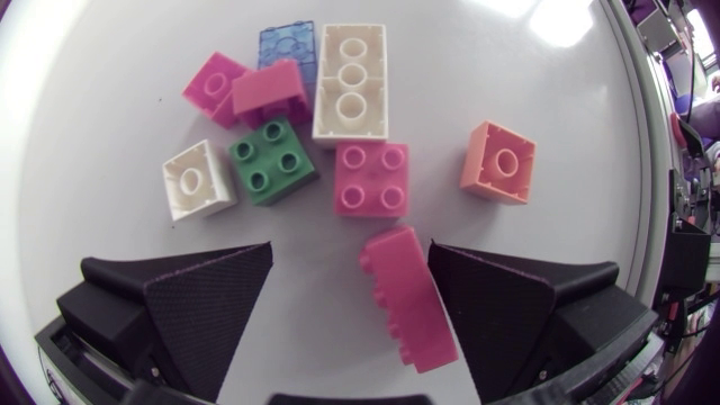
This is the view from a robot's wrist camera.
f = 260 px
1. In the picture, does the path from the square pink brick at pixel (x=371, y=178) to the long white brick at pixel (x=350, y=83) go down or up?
up
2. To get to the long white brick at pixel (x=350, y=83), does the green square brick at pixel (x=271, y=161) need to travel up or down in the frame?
up
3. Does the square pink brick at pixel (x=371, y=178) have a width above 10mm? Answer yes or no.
yes
